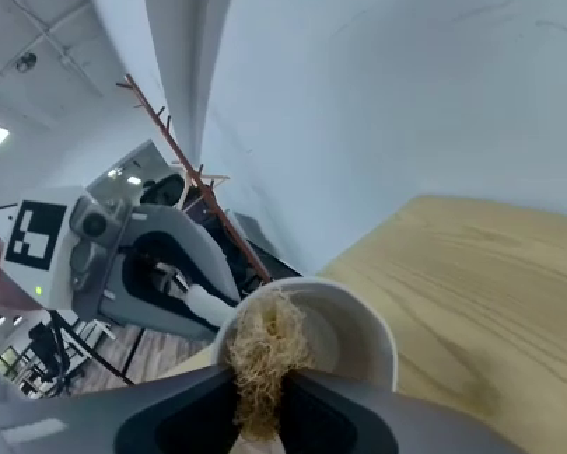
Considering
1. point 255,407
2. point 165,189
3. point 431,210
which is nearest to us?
point 255,407

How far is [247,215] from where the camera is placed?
1807mm

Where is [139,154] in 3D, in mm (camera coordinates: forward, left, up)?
(2771, 2139, 1168)

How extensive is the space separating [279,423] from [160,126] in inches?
46.78

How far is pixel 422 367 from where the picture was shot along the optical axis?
0.13 metres

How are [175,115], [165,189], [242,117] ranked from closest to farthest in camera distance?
[242,117]
[165,189]
[175,115]

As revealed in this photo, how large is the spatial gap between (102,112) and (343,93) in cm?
357.9

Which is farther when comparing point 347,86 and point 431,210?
point 347,86

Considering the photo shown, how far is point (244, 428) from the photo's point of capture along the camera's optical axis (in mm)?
75

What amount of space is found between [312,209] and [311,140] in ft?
0.93

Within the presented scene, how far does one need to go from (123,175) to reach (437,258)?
368.1cm

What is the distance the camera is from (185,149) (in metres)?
1.93

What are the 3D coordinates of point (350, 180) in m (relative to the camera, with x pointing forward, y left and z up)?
(0.509, -0.162, 0.115)

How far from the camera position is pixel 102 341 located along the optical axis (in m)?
2.24

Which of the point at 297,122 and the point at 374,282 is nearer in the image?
the point at 374,282

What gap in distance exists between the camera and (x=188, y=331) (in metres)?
0.11

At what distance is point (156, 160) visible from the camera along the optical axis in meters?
2.94

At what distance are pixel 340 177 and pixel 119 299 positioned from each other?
521 millimetres

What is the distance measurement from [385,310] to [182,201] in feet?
3.21

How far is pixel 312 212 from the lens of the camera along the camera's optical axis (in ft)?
2.57

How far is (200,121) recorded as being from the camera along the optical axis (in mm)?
1237

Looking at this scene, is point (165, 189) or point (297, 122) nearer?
point (297, 122)

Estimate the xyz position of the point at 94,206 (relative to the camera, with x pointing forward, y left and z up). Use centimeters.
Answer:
(12.9, 14.5, 2.1)
